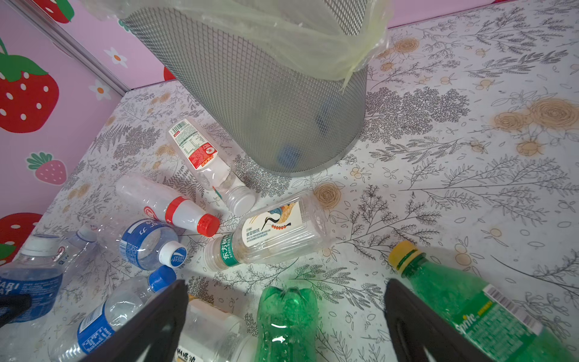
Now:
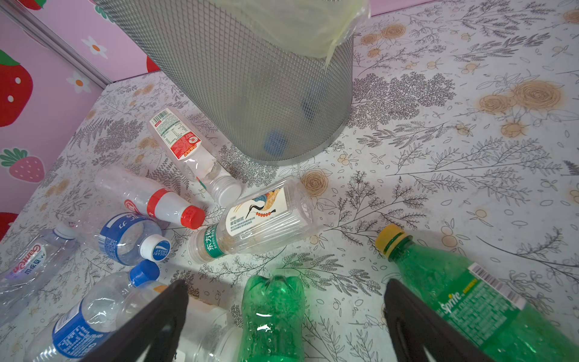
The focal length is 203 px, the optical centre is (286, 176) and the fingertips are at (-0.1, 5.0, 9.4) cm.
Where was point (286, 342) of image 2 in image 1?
[300, 354]
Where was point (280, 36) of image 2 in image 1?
[301, 64]
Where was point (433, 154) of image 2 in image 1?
[447, 170]
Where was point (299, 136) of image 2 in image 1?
[312, 150]
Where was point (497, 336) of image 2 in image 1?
[513, 360]
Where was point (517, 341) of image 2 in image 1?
out of view
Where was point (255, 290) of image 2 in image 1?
[270, 301]
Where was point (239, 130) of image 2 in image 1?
[254, 142]
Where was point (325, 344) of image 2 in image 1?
[337, 357]
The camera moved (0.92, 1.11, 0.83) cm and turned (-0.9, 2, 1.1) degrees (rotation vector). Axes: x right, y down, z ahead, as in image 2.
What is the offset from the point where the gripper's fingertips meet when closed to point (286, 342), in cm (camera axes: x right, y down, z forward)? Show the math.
Match in image 1: (300, 354)
Lens distortion: small
Without the rotation = (300, 354) rotated by (0.9, -2, -1.1) degrees = (296, 348)
Shift in x = 296 − 286 = 10 px
Pixels from centre = 296 − 286 = 10 px
Depth = (focal length × move right − pixels from centre × move ahead) ÷ shift = (203 × 0.92 − 10 × 0.83) ÷ 10 = (186.76 − 8.3) ÷ 10 = 178.46 ÷ 10 = 17.8 cm
Right of the camera ≈ 0.0 cm
Down from the camera ≈ 13.7 cm
Offset = (right, down, depth) − fingertips = (0.0, 13.7, 17.8) − (-0.1, 5.0, 9.4) = (0.1, 8.7, 8.4) cm
Between the fingers? no
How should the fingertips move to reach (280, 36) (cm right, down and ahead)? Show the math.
Match in image 1: (301, 64)
Lens distortion: small
Without the rotation = (301, 64) rotated by (0.9, -2, -1.1) degrees = (292, 60)
Shift in y = 60 − 36 = 24 px
Pixels from centre = 60 − 176 = -116 px
Depth = (focal length × move down − pixels from centre × move ahead) ÷ shift = (203 × 1.11 − (-116) × 0.83) ÷ 24 = (225.33 − (-96.28)) ÷ 24 = 321.61 ÷ 24 = 13.4 cm
Right of the camera ≈ -0.4 cm
Down from the camera ≈ -8.6 cm
Offset = (right, down, depth) − fingertips = (-0.4, -8.6, 13.4) − (-0.1, 5.0, 9.4) = (-0.3, -13.6, 4.0) cm
Between the fingers? no
